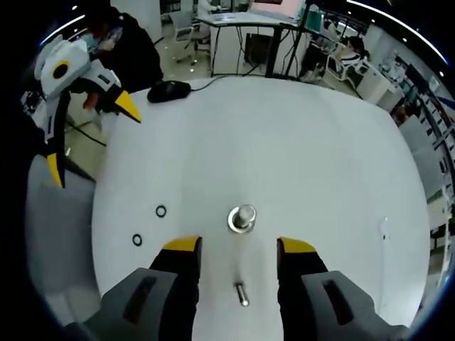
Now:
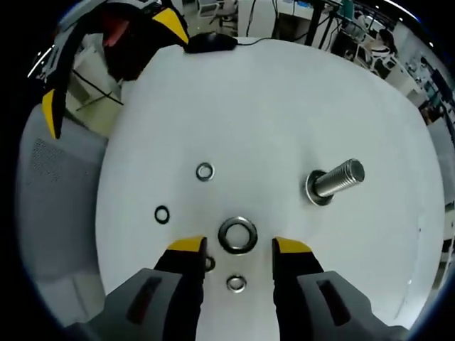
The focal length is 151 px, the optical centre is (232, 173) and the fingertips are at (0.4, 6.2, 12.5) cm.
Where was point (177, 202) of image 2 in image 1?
[147, 231]
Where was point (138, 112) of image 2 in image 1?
[116, 160]
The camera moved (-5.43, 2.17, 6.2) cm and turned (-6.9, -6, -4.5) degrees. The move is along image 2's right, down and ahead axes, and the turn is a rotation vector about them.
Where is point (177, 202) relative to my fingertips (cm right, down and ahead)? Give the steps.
In image 1: (147, 231)
Lens distortion: too large to triangulate
Depth: about 13.9 cm
Right of the camera: about -5.4 cm
Down from the camera: about 2.8 cm
Offset = (right, down, depth) - fingertips = (-5.4, 2.8, 13.9) - (0.4, 6.2, 12.5) = (-5.8, -3.4, 1.4) cm
Between the fingers? no
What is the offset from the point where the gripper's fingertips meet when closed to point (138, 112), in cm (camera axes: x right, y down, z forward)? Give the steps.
In image 1: (116, 160)
Lens distortion: too large to triangulate
Depth: about 17.9 cm
Right of the camera: about -14.0 cm
Down from the camera: about -9.1 cm
Offset = (right, down, depth) - fingertips = (-14.0, -9.1, 17.9) - (0.4, 6.2, 12.5) = (-14.4, -15.3, 5.4) cm
Between the fingers? no
